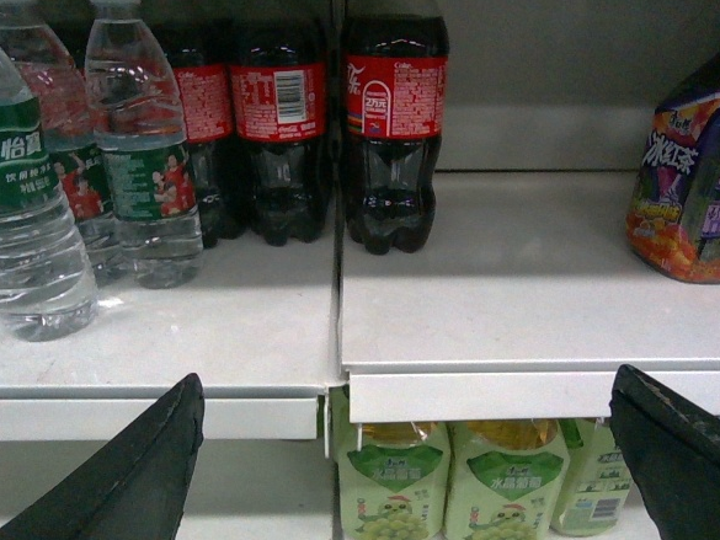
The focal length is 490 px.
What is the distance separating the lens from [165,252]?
0.386m

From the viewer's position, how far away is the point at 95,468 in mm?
73

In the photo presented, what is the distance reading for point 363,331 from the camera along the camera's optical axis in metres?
0.334

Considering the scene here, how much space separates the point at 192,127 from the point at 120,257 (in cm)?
12.2

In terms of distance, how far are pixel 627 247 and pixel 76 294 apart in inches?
17.93

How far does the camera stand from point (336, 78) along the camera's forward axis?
0.425m

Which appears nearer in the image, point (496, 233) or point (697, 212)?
point (697, 212)

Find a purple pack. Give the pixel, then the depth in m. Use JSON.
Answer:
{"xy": [694, 178], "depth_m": 0.365}

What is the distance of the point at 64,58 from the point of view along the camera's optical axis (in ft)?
1.097

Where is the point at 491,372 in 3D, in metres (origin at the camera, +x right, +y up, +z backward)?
(0.084, -0.065, -0.312)

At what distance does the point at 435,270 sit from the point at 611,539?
0.329 metres

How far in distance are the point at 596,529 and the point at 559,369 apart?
26.2cm

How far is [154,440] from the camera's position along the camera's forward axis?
0.257 ft

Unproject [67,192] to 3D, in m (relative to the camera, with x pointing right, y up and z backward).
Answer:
(-0.211, 0.056, -0.354)

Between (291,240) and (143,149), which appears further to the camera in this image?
(291,240)

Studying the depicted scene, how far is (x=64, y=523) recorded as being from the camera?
63 millimetres

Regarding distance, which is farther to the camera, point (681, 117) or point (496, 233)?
point (496, 233)

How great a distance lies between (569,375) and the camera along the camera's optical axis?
0.311m
